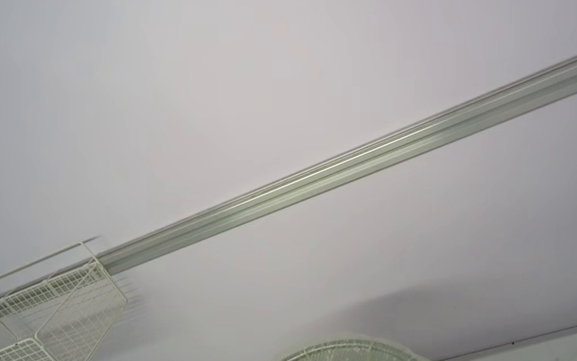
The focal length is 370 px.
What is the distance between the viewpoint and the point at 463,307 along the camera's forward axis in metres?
0.600

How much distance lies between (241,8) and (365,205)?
296mm

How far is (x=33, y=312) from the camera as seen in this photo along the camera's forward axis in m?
0.677

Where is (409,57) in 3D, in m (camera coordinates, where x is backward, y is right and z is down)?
(-0.459, 0.150, -0.141)

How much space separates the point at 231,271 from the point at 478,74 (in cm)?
44.9

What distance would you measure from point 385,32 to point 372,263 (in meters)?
0.317

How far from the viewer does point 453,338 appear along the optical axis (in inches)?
24.63

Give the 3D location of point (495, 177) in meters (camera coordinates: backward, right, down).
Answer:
(-0.508, 0.288, -0.003)

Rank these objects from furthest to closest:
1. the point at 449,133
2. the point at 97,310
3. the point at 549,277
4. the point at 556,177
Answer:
the point at 97,310
the point at 549,277
the point at 556,177
the point at 449,133

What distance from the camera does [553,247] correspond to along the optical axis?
542 mm

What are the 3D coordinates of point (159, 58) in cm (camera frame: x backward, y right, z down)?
(-49.6, -16.7, -14.7)

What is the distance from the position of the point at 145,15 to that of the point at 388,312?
0.548m

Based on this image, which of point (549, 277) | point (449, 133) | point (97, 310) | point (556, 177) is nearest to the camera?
point (449, 133)

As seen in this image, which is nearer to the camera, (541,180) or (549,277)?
(541,180)

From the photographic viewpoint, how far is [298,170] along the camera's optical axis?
1.745ft

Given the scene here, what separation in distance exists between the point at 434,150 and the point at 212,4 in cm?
33.3

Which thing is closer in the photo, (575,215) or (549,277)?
(575,215)

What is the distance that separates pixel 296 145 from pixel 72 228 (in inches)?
15.38

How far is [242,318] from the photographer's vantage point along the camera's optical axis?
660mm

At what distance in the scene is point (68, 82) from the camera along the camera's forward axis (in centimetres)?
52.2

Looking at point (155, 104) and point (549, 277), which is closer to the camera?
point (155, 104)

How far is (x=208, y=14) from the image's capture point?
46.9 cm

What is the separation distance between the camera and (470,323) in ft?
2.006
